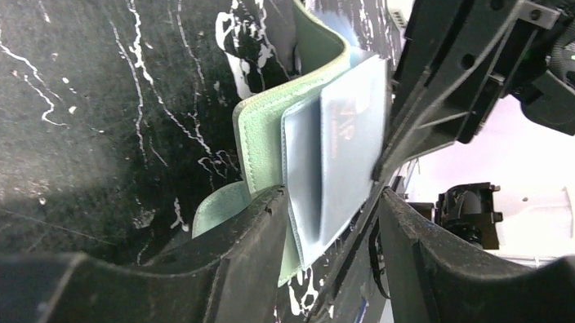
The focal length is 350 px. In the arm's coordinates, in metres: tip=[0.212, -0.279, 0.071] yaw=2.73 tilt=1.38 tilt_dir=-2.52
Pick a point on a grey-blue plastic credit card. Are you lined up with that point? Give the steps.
Grey-blue plastic credit card: pixel (350, 128)
Where the gripper would land if it went straight down: (305, 194)
Error right in the picture ≈ 0.005 m
Error up in the picture ≈ 0.028 m
Picture right, in the arm's axes = (cos(yaw), sin(yaw)) = (cos(2.73), sin(2.73)) = (-0.916, 0.400)
Picture up, in the arm's axes = (-sin(yaw), cos(yaw)) = (-0.400, -0.916)
Move = error right · picture right + error up · picture up = 0.005 · (-0.916, 0.400) + 0.028 · (-0.400, -0.916) = (-0.016, -0.024) m
New position = tip + move = (0.212, -0.279) + (-0.016, -0.024) = (0.196, -0.303) m
Distance to move = √((-0.016)² + (-0.024)²) = 0.029 m
Lined up (within 0.02 m)? 0.029 ≥ 0.02, so no
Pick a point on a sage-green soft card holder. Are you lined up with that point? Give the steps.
Sage-green soft card holder: pixel (266, 128)
Where the gripper would land if it went straight down: (305, 194)
Error right in the picture ≈ -0.029 m
Error up in the picture ≈ 0.023 m
Picture right, in the arm's axes = (cos(yaw), sin(yaw)) = (cos(2.73), sin(2.73)) = (-0.916, 0.400)
Picture up, in the arm's axes = (-sin(yaw), cos(yaw)) = (-0.400, -0.916)
Move = error right · picture right + error up · picture up = -0.029 · (-0.916, 0.400) + 0.023 · (-0.400, -0.916) = (0.017, -0.033) m
New position = tip + move = (0.212, -0.279) + (0.017, -0.033) = (0.229, -0.312) m
Distance to move = √(0.017² + (-0.033)²) = 0.037 m
Lined up (within 0.02 m)? 0.037 ≥ 0.02, so no
